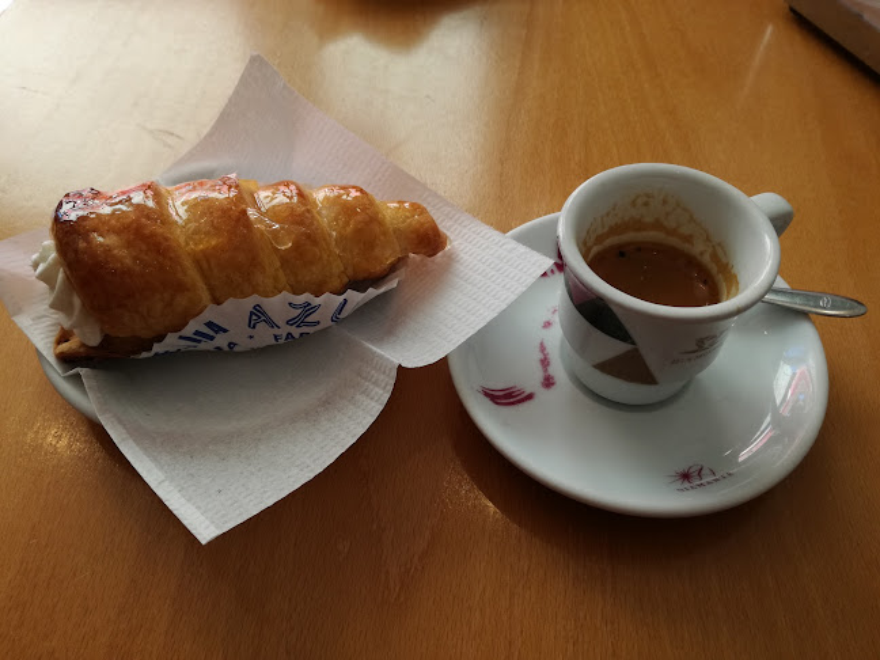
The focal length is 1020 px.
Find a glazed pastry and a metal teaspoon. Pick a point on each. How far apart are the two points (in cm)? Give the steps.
Glazed pastry: pixel (213, 254), depth ~ 30.6 cm
Metal teaspoon: pixel (815, 302), depth ~ 33.2 cm
Gap across the image ~ 19.1 cm
Depth gap = 33.2 - 30.6 = 2.6 cm
Straight-line distance = sqrt(gap across the image**2 + depth gap**2) = sqrt(19.1**2 + 2.6**2) = 19.3 cm
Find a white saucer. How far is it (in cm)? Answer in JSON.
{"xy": [655, 439], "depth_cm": 31.1}
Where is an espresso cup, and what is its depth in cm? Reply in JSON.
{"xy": [652, 329], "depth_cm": 28.7}
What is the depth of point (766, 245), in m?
0.30
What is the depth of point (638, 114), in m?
0.44
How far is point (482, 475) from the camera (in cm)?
31.0
